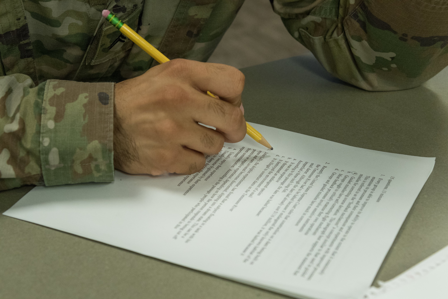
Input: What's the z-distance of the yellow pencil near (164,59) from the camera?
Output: 53.5 centimetres.
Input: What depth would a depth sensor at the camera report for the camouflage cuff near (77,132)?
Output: 48.3 centimetres.
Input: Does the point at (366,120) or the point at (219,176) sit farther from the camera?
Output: The point at (366,120).
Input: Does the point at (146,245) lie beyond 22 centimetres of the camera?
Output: Yes.
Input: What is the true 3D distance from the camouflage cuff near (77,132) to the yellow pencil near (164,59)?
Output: 10.8 centimetres.
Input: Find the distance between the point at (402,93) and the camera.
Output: 65.4 centimetres.
